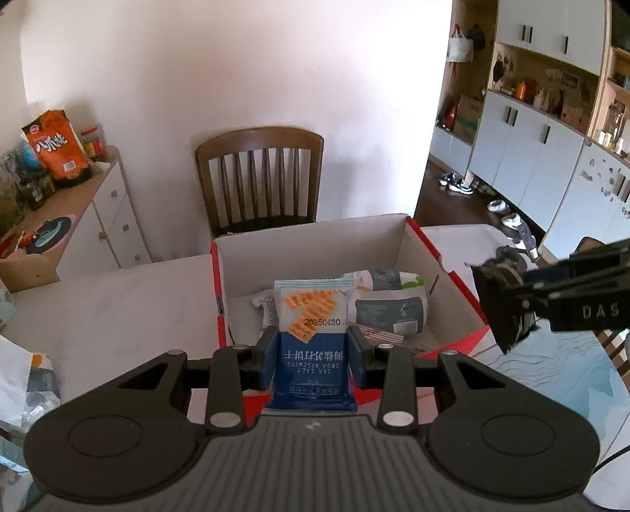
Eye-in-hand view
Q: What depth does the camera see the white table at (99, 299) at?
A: About 398 mm.
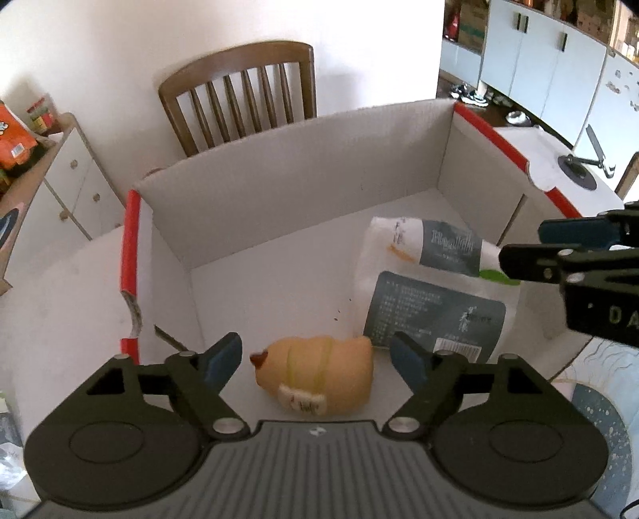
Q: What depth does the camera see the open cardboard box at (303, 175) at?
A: About 230 mm.
